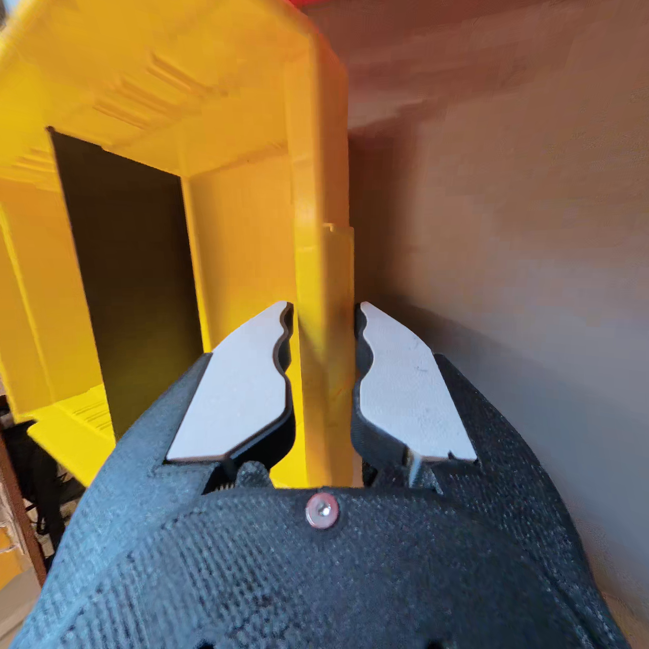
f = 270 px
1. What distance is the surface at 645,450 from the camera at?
about 113 millimeters
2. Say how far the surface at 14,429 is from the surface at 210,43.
about 1817 millimeters
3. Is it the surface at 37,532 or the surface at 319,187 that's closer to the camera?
the surface at 319,187
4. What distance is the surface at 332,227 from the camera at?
about 112 millimeters
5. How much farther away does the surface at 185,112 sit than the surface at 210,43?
about 35 millimeters
